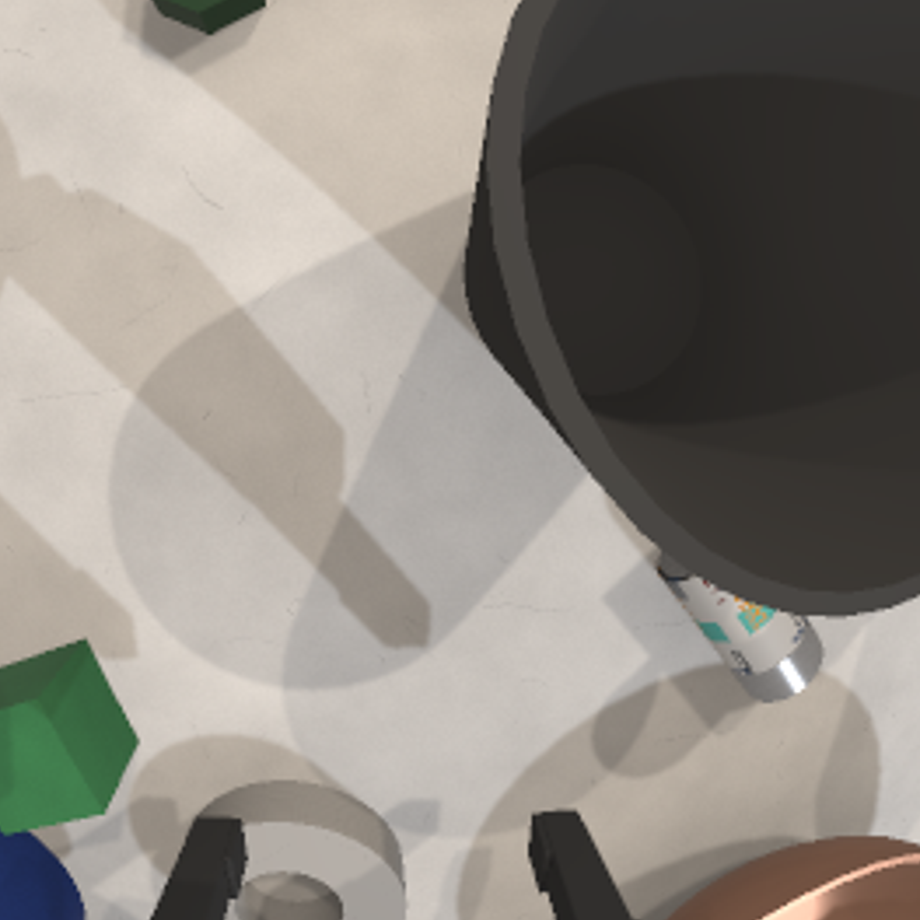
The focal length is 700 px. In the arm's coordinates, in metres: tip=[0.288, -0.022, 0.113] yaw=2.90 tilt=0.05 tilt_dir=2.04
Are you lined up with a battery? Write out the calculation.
Battery: pixel (750, 634)
Spot straight below the gripper: (381, 744)
Error right in the picture ≈ 0.090 m
Error up in the picture ≈ 0.040 m
Picture right, in the arm's axes = (cos(yaw), sin(yaw)) = (cos(2.90), sin(2.90)) = (-0.971, 0.239)
Picture up, in the arm's axes = (-sin(yaw), cos(yaw)) = (-0.239, -0.971)
Move = error right * picture right + error up * picture up = 0.090 * (-0.971, 0.239) + 0.040 * (-0.239, -0.971) = (-0.097, -0.017) m
Target = tip + move = (0.288, -0.022) + (-0.097, -0.017) = (0.191, -0.039) m
Length of the move = sqrt((-0.097)^2 + (-0.017)^2) = 0.098 m
Lined up (within 0.02 m)? 0.098 >= 0.02, so no
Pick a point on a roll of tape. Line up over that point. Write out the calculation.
Roll of tape: pixel (330, 851)
Spot straight below the gripper: (381, 744)
Error right in the picture ≈ -0.015 m
Error up in the picture ≈ -0.022 m
Picture right, in the arm's axes = (cos(yaw), sin(yaw)) = (cos(2.90), sin(2.90)) = (-0.971, 0.239)
Picture up, in the arm's axes = (-sin(yaw), cos(yaw)) = (-0.239, -0.971)
Move = error right * picture right + error up * picture up = -0.015 * (-0.971, 0.239) + (-0.022) * (-0.239, -0.971) = (0.020, 0.018) m
Target = tip + move = (0.288, -0.022) + (0.020, 0.018) = (0.308, -0.004) m
Length of the move = sqrt(0.020^2 + 0.018^2) = 0.027 m
Already lined up (within 0.02 m)? 0.027 >= 0.02, so no
